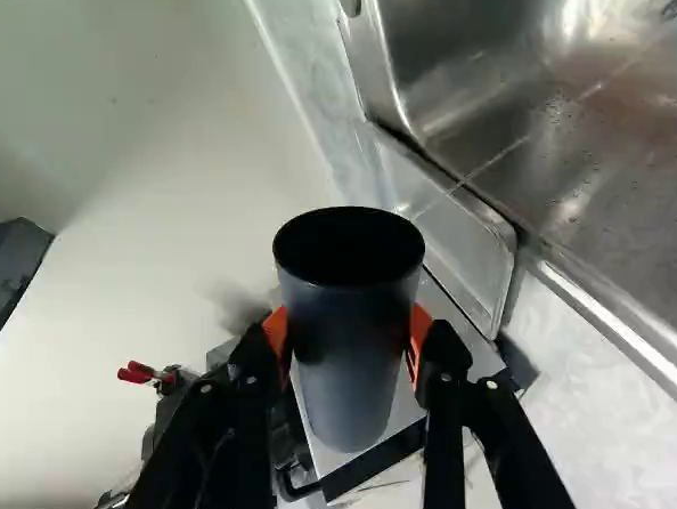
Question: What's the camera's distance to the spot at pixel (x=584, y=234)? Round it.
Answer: The spot at pixel (x=584, y=234) is at a depth of 21 cm.

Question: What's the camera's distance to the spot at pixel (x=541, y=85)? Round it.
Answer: The spot at pixel (x=541, y=85) is at a depth of 29 cm.

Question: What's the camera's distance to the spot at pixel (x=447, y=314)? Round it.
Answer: The spot at pixel (x=447, y=314) is at a depth of 42 cm.

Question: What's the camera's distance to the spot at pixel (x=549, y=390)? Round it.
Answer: The spot at pixel (x=549, y=390) is at a depth of 34 cm.

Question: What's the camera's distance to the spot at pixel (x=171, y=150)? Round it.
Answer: The spot at pixel (x=171, y=150) is at a depth of 42 cm.

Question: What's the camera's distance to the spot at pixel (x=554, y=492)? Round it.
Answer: The spot at pixel (x=554, y=492) is at a depth of 8 cm.

